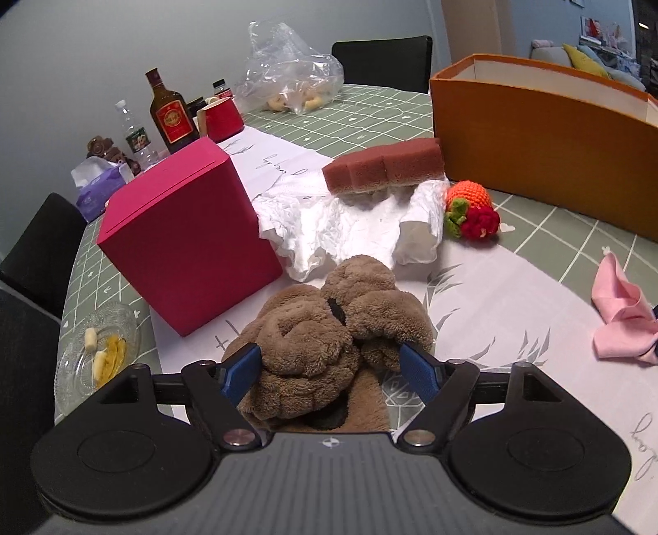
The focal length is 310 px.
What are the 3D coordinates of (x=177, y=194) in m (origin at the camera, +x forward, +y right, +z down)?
(0.188, -0.105, -0.055)

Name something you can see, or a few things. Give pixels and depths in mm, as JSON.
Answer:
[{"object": "brown plush towel", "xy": [329, 324], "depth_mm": 164}, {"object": "red box", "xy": [185, 243], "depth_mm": 210}]

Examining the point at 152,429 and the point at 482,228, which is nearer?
the point at 152,429

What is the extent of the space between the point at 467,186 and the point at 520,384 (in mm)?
204

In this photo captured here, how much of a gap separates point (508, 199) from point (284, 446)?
1.015 ft

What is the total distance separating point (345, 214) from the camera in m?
0.302

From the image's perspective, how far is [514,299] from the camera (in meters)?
0.196

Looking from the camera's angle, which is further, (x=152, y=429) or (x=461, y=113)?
(x=461, y=113)

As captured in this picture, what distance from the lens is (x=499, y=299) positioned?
201 millimetres

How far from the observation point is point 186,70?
2.351 feet

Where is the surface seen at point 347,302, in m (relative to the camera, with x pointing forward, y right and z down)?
(0.176, 0.010, 0.016)

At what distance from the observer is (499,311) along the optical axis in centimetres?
19.4

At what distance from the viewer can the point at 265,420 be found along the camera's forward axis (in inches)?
6.53

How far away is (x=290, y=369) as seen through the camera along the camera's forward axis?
0.492 ft

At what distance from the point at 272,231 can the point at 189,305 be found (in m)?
0.096

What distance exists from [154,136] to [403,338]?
2.913 feet

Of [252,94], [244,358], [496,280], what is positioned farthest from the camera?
[252,94]

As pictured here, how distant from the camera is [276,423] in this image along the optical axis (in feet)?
0.539
